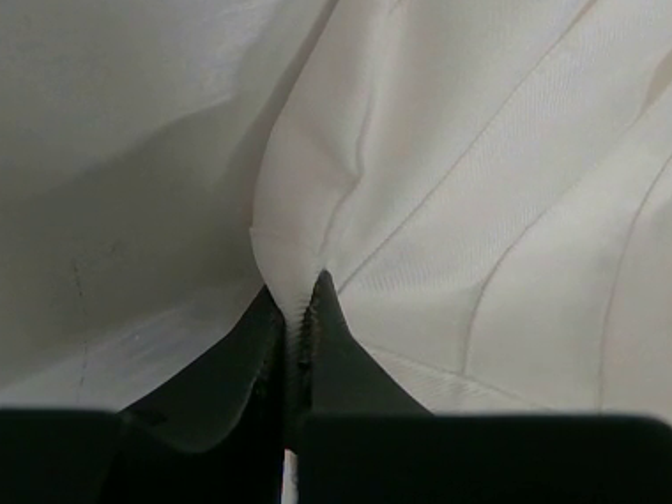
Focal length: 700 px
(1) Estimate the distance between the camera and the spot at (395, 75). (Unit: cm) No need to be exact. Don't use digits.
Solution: Fifteen centimetres
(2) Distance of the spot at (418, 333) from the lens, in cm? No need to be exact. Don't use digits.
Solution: Twenty centimetres
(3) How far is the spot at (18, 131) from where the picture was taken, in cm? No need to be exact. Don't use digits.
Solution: Eleven centimetres
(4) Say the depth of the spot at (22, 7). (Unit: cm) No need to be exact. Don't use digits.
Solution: Ten centimetres
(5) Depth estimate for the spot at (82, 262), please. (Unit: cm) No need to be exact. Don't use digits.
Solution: Thirteen centimetres
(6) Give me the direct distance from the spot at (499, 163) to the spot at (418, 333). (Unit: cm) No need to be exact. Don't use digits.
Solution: Five centimetres
